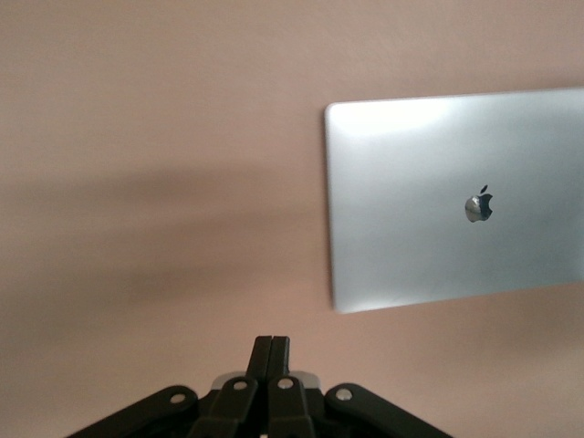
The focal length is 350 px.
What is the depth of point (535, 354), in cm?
43.8
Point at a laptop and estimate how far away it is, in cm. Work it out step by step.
Pixel: (457, 191)
Edges: (452, 95), (464, 297)
Size in the image = √((464 − 452)² + (297 − 95)²) = 202 px
Actual size ≈ 21.5 cm
Distance from the camera = focal length × actual size / size in the image = 350 × 21.5 / 202 = 37.3 cm
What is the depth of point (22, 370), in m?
0.354
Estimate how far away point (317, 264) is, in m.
0.362
